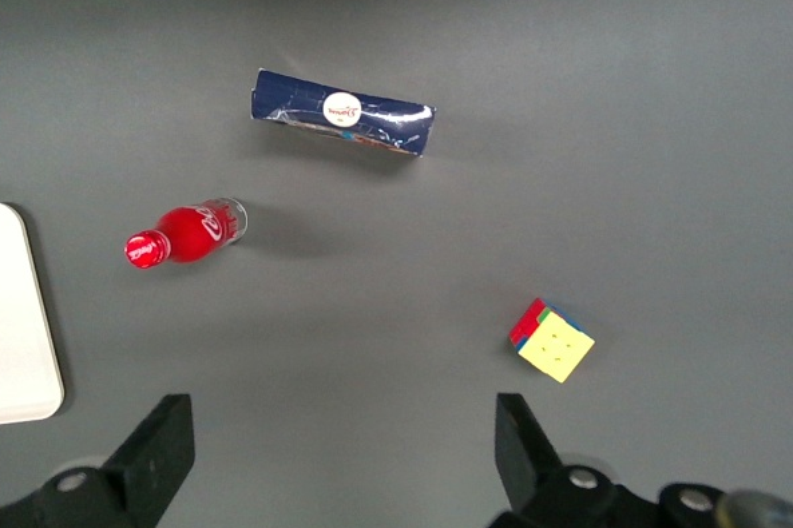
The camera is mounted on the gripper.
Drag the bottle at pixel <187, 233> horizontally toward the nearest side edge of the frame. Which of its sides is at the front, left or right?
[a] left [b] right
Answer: [a] left
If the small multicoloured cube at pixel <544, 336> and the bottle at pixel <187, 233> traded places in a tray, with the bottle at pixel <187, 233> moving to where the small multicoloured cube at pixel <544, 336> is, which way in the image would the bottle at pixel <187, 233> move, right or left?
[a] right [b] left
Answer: [a] right
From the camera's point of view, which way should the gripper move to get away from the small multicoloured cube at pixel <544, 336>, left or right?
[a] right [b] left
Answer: [b] left
